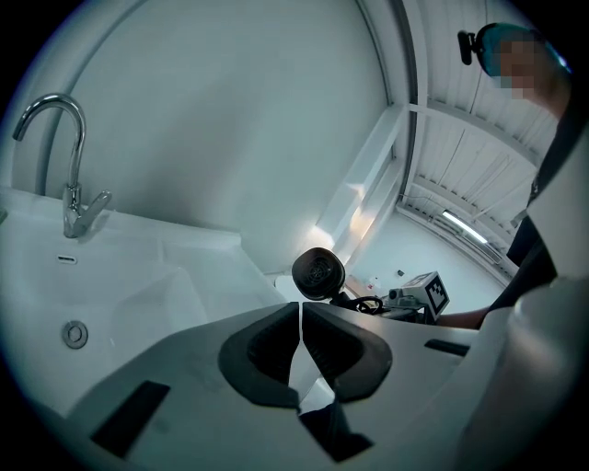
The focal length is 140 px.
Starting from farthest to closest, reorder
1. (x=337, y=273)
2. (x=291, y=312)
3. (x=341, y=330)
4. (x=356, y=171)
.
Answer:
(x=356, y=171)
(x=337, y=273)
(x=291, y=312)
(x=341, y=330)

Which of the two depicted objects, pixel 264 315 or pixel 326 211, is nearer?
pixel 264 315

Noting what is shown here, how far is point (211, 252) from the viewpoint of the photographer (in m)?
0.41

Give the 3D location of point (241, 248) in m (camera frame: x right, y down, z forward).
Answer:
(-0.207, 0.053, 0.509)

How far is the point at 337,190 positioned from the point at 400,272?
364.4cm

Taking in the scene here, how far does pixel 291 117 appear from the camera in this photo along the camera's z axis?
51.6cm

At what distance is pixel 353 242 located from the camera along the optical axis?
6.506 feet

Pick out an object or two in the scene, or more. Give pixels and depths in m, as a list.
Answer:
- dryer (318, 272): 0.176 m

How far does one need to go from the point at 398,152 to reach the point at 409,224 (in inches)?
99.98

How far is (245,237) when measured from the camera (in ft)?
2.39

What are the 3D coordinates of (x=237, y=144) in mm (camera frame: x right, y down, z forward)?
(-218, -340, 448)

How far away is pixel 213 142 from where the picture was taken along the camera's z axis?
1.255 feet

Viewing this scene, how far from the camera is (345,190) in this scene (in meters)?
1.12

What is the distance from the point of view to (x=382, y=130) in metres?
0.99

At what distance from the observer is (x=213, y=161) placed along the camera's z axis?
0.42 metres

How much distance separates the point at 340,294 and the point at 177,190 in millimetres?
568

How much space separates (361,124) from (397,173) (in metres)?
1.35

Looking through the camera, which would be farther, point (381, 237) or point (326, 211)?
point (381, 237)
